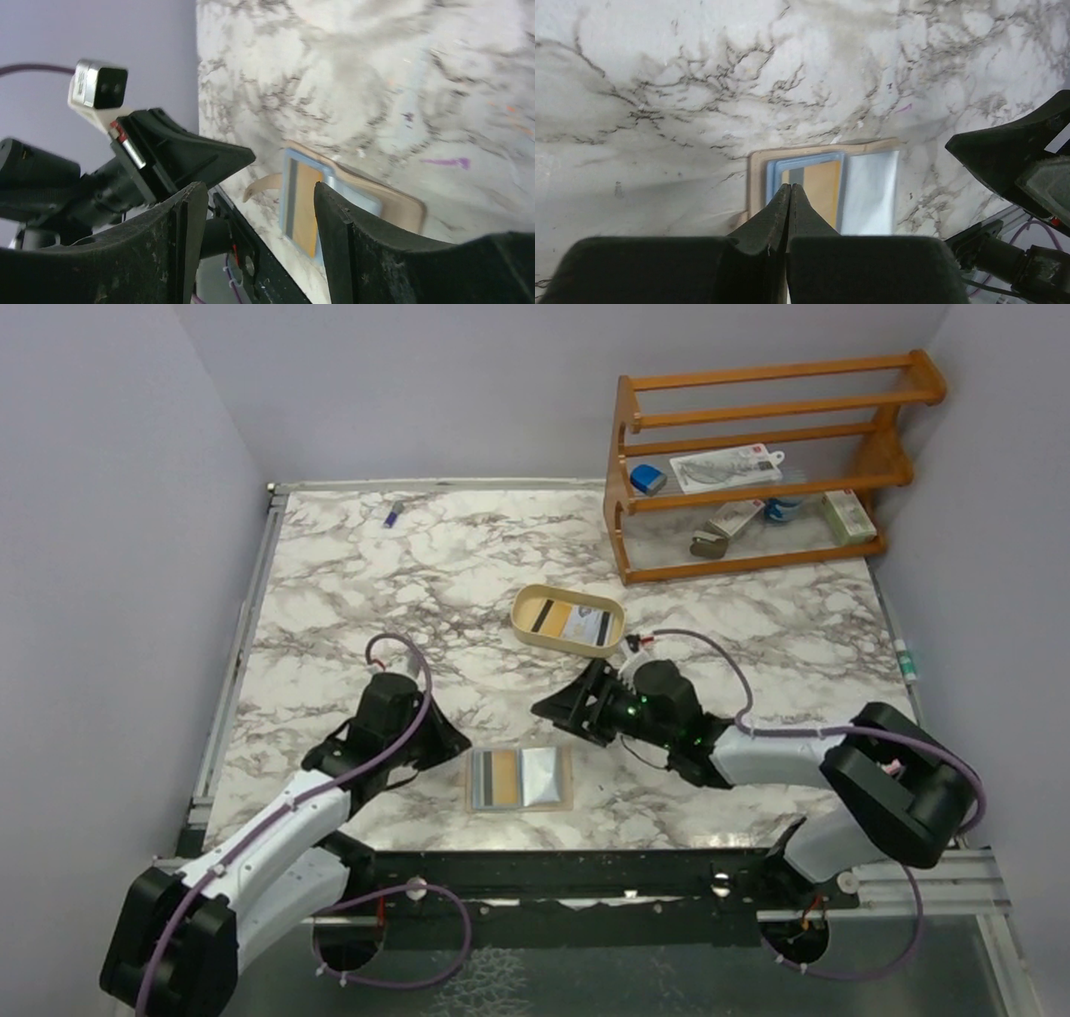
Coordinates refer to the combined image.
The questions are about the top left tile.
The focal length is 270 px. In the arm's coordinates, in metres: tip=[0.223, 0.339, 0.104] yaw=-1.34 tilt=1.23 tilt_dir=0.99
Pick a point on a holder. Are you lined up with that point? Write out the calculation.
Holder: at (391, 202)
Spot straight below the gripper: (379, 172)
Error right in the image ≈ 0.010 m
Error up in the image ≈ -0.019 m
Image right, in the arm's axes = (cos(yaw), sin(yaw)) = (cos(-1.34), sin(-1.34)) = (0.229, -0.973)
Image up, in the arm's axes = (-sin(yaw), cos(yaw)) = (0.973, 0.229)
Move = error right × image right + error up × image up = 0.010 × (0.229, -0.973) + (-0.019) × (0.973, 0.229) = (-0.016, -0.014) m
Target = tip + move = (0.223, 0.339) + (-0.016, -0.014) = (0.207, 0.325) m
Length of the move = √((-0.016)² + (-0.014)²) = 0.021 m
Lined up (within 0.02 m)? 0.021 ≥ 0.02, so no
